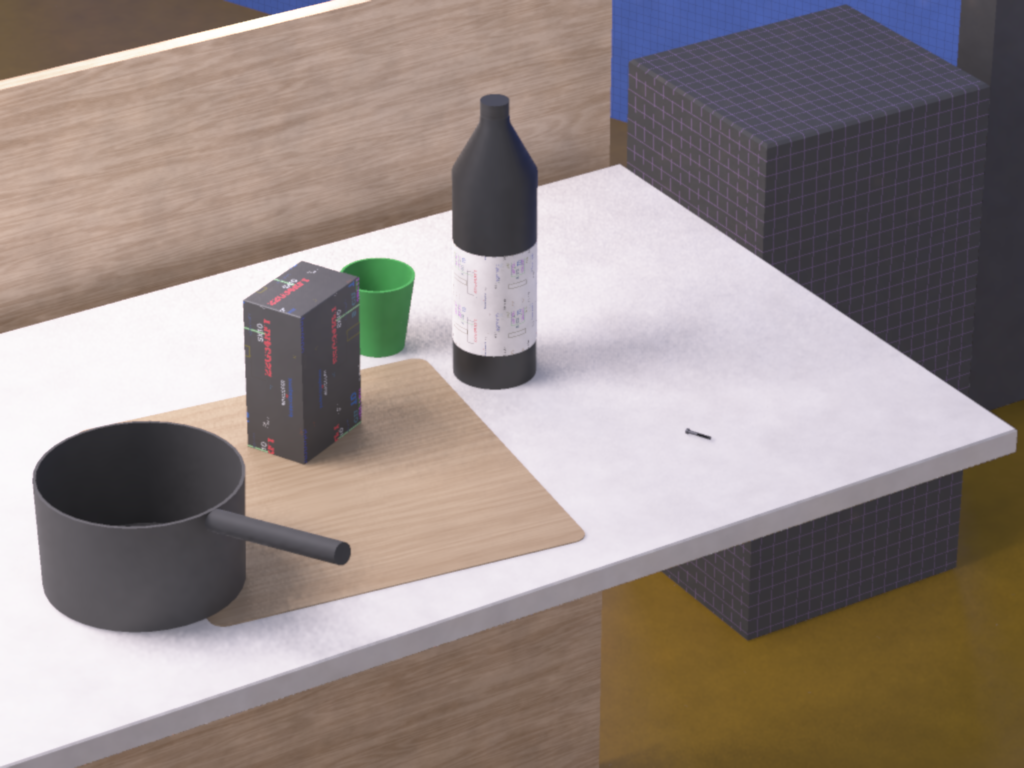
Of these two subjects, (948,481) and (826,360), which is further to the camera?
(948,481)

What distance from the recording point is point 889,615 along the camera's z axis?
5200 mm

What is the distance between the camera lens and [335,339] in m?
3.776

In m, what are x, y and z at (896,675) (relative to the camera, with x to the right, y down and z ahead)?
(0.516, 0.391, 5.070)

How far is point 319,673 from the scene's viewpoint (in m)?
3.487

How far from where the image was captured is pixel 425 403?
390.1 centimetres

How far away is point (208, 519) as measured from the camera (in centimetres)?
348.5

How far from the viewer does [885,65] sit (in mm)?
4993

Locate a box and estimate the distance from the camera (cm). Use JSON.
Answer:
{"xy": [302, 361], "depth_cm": 373.2}

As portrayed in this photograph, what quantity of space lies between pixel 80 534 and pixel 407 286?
606 mm

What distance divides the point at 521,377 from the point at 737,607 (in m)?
1.276

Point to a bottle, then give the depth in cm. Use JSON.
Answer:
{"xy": [494, 254], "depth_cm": 385.3}

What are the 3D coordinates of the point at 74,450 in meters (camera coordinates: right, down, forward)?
(-0.419, 0.064, 3.614)

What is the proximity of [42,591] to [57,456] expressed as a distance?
0.129 m

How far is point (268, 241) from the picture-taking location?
13.861 feet

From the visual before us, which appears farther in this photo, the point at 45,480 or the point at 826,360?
the point at 826,360

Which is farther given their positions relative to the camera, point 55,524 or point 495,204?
point 495,204

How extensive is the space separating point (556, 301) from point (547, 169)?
0.337m

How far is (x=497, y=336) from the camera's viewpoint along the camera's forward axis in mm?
3900
